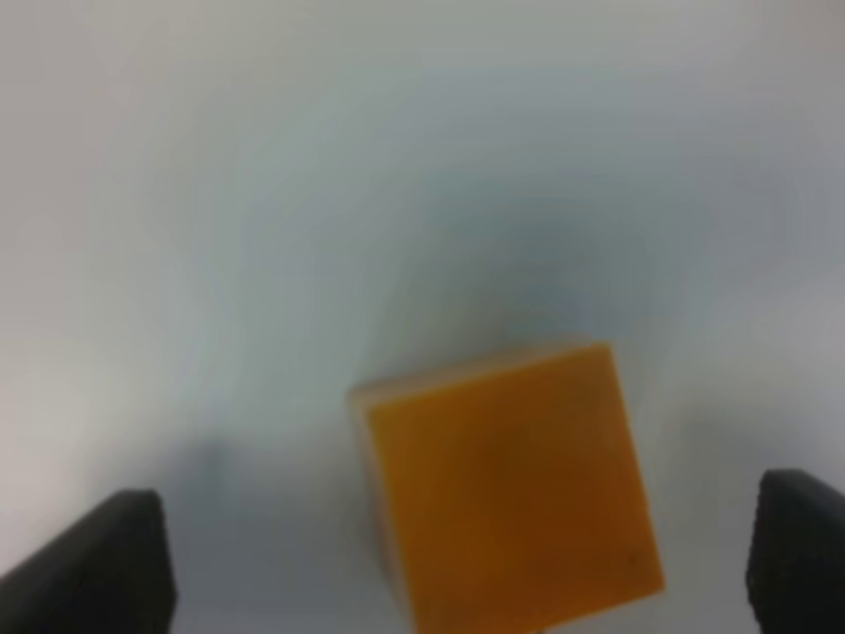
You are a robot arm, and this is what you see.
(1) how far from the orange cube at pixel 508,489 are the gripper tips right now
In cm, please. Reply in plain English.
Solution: Right now, the orange cube at pixel 508,489 is 1.2 cm from the gripper tips.
